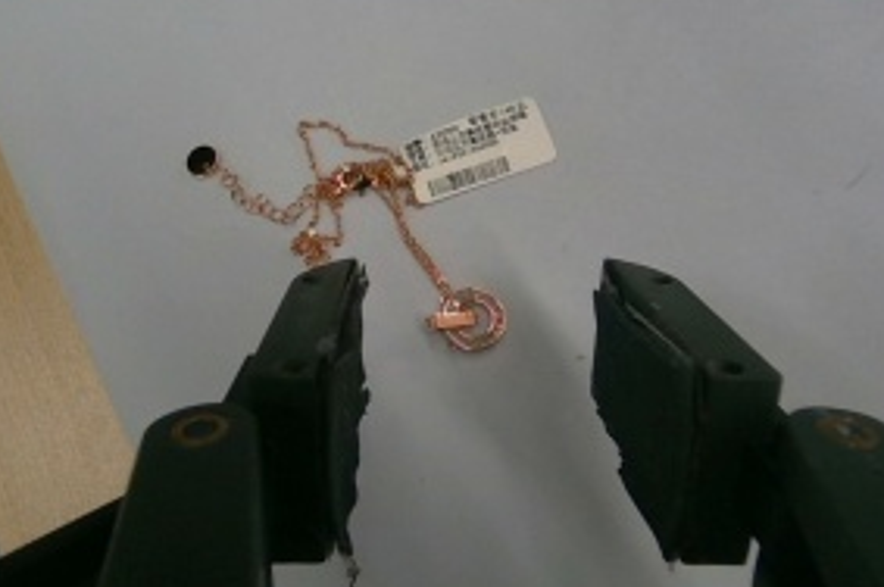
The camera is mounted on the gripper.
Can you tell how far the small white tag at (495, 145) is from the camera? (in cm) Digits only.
14.2

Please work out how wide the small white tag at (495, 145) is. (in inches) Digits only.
0.6

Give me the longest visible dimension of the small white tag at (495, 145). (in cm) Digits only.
2.9

